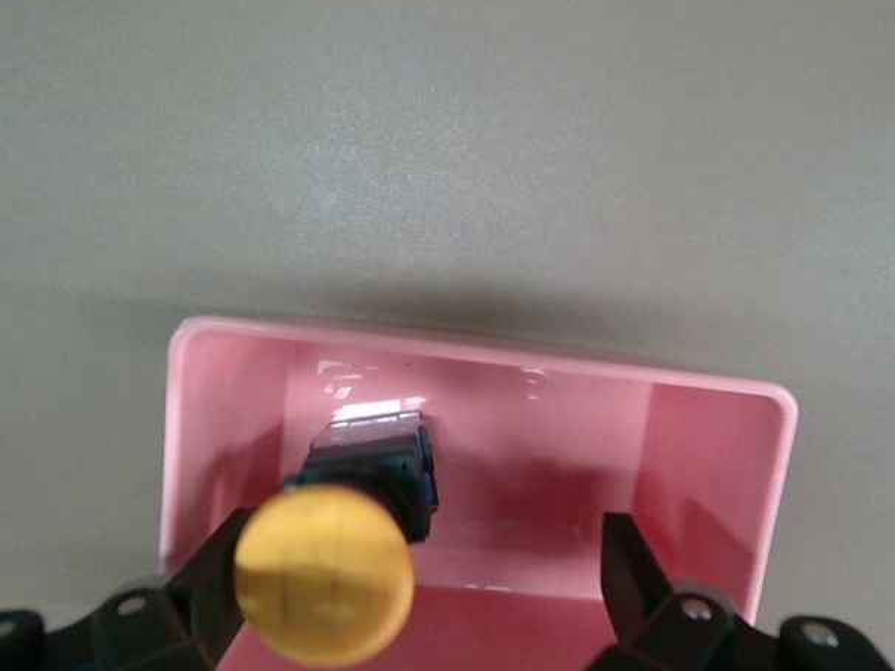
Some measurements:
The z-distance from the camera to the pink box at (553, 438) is 0.21 m.
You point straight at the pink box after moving 0.04 m right and 0.01 m up.
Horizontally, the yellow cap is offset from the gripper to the left.
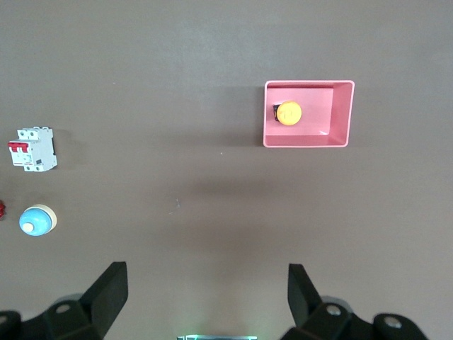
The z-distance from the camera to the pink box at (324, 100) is 0.51 m.
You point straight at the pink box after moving 0.19 m right and 0.15 m up.
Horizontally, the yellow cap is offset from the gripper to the right.
